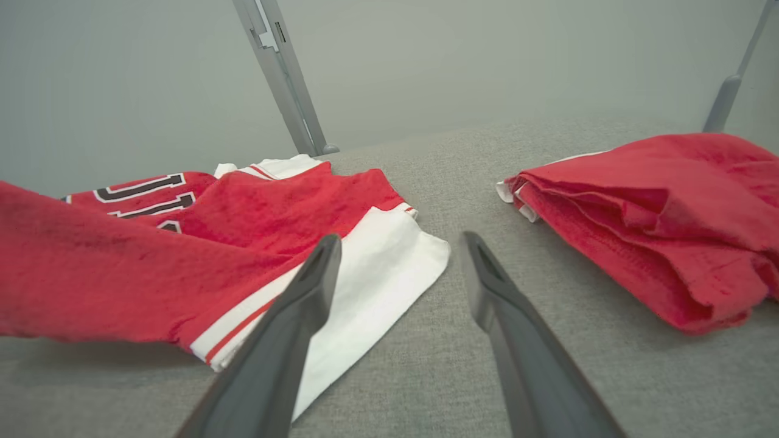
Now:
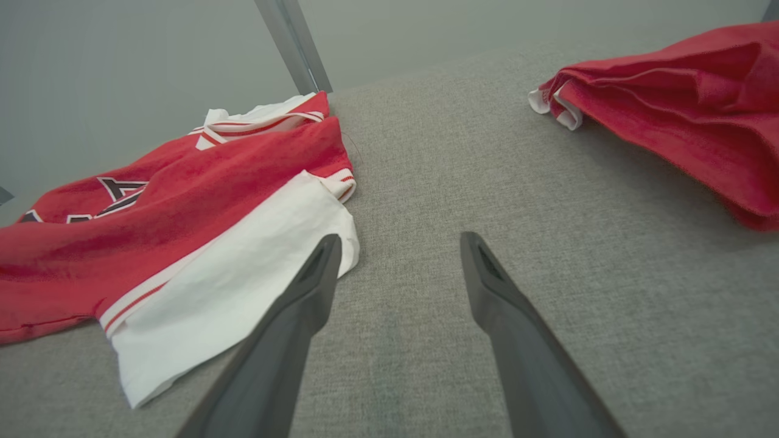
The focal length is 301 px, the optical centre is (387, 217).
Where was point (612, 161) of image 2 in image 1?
[564, 255]
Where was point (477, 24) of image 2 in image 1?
[460, 94]
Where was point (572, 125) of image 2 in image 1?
[531, 218]
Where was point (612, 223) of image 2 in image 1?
[561, 317]
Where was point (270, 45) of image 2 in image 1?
[269, 101]
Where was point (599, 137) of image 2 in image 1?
[555, 230]
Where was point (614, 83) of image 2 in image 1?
[562, 194]
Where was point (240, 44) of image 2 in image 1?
[241, 98]
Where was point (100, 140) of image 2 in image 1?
[91, 176]
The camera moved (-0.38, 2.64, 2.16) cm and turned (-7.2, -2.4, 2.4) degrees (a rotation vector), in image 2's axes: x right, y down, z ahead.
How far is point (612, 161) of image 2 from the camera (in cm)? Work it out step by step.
Same point in image 1: (564, 255)
Lens distortion: small
Without the rotation = (564, 255) rotated by (7.2, 2.4, -2.4) degrees = (581, 210)
Parallax in y = 210 - 161 = 49 px
Pixels from centre = 210 - 217 = -7 px
Depth = (focal length · move down - pixels from centre · move ahead) / parallax = (301 · 2.64 - (-7) · 2.16) / 49 = (794.64 - (-15.12)) / 49 = 809.76 / 49 = 16.5 cm
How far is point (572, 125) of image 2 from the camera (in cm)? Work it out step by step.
Same point in image 1: (531, 218)
Lens distortion: small
Without the rotation = (531, 218) rotated by (7.2, 2.4, -2.4) degrees = (547, 173)
Parallax in y = 173 - 125 = 48 px
Pixels from centre = 173 - 217 = -44 px
Depth = (focal length · move down - pixels from centre · move ahead) / parallax = (301 · 2.64 - (-44) · 2.16) / 48 = (794.64 - (-95.04)) / 48 = 889.68 / 48 = 18.5 cm
